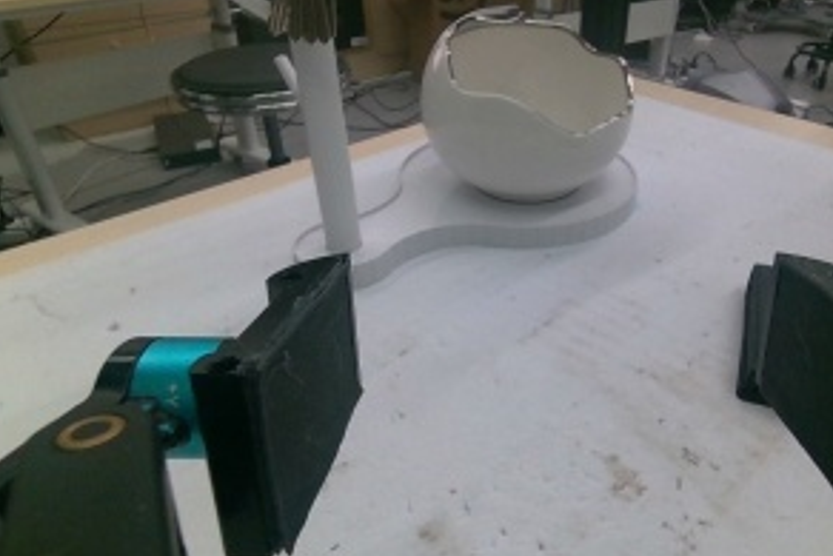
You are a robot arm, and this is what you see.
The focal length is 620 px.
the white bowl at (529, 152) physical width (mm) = 125
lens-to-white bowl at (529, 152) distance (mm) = 356
